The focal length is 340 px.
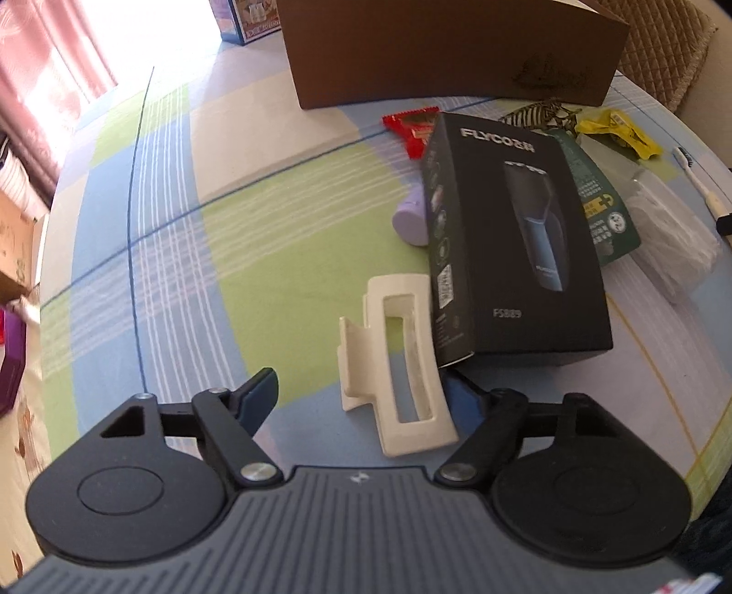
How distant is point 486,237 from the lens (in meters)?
0.14

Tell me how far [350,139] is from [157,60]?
1.713ft

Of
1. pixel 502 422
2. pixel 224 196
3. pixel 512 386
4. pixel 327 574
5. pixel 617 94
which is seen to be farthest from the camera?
pixel 617 94

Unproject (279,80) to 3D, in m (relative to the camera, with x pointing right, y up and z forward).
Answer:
(-0.092, 0.244, 0.330)

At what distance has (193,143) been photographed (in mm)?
291

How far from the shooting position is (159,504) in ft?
0.15

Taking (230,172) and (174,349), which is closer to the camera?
(174,349)

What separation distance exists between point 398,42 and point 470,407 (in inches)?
10.98

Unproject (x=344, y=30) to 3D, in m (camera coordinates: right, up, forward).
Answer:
(-0.012, 0.213, 0.218)

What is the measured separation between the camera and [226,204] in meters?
0.25

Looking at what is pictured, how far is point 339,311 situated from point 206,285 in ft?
0.31

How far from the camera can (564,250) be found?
138 mm

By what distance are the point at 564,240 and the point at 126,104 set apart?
0.57 m

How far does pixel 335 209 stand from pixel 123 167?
26.3 centimetres

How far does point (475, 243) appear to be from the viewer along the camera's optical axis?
0.13 meters

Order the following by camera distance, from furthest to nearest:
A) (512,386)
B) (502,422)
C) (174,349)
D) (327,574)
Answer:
(174,349) > (512,386) > (502,422) > (327,574)

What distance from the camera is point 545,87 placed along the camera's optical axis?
267 mm

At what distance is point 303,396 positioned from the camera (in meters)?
0.17

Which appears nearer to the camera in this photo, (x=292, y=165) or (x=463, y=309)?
(x=463, y=309)

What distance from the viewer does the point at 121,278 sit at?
22.5cm

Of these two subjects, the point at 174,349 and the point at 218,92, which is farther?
the point at 218,92

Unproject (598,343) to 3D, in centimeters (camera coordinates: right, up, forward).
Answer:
(10.6, -2.3, 12.3)

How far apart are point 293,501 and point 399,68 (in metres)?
0.32
